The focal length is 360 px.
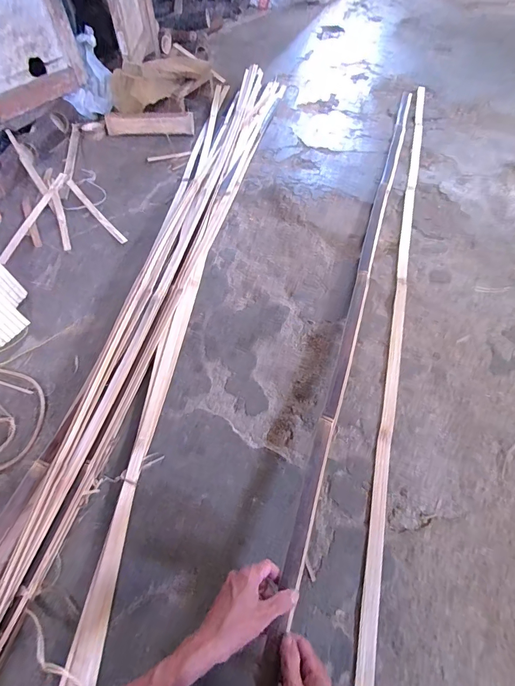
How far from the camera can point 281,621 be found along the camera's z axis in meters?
0.461

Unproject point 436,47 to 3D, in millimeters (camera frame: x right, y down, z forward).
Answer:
(914, -1508, 1825)

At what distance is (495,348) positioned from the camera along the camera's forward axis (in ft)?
2.600

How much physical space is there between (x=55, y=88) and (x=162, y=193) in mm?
592

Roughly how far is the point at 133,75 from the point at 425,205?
1.041 metres

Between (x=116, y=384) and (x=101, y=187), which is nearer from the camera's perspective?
(x=116, y=384)

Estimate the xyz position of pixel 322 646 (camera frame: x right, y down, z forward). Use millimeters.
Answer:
(92, 431, 508)

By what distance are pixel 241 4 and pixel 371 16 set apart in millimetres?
761

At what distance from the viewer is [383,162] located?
1204mm

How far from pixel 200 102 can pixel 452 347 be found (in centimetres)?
130.6

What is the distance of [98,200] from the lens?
3.592 ft

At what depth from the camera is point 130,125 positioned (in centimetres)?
127.5

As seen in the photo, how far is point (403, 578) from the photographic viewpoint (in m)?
0.551

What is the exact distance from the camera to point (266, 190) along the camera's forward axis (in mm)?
1138

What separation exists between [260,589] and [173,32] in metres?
2.214

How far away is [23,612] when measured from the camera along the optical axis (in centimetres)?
50.9

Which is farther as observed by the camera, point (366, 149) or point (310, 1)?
point (310, 1)

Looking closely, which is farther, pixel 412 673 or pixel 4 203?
pixel 4 203

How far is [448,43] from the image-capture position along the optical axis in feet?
6.176

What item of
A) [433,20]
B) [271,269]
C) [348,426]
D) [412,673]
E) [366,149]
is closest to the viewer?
[412,673]

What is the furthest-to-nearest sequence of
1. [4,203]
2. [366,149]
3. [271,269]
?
[366,149] → [4,203] → [271,269]

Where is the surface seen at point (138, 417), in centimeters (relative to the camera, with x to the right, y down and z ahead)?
(-23.4, 14.7, 70.4)

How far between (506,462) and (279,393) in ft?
1.413
